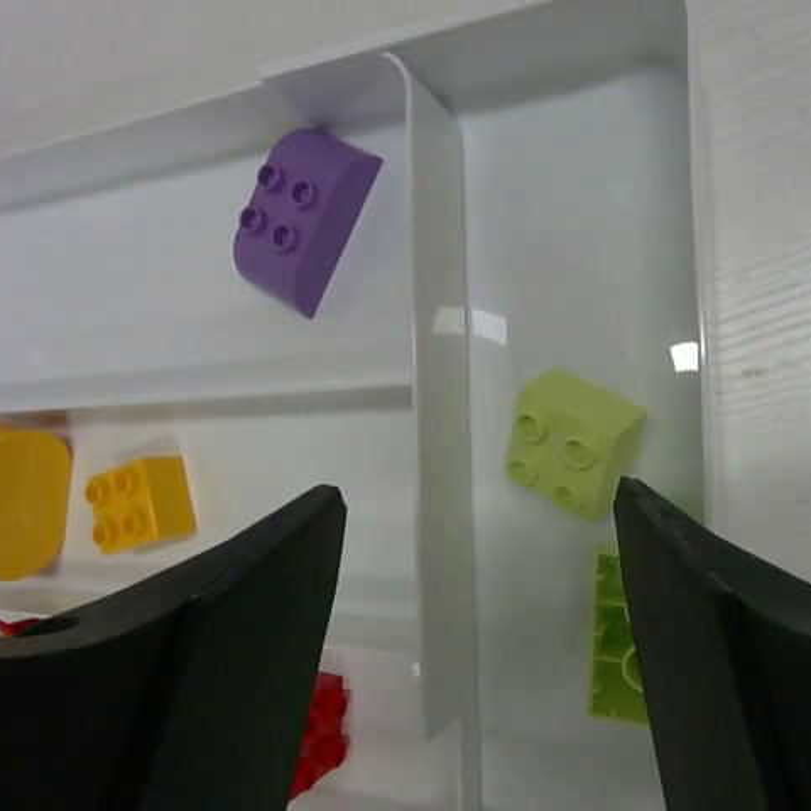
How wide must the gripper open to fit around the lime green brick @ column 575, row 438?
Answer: 0.036 metres
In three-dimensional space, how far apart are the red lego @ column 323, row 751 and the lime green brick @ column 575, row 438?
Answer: 0.137 metres
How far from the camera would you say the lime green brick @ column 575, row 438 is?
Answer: 0.191 metres
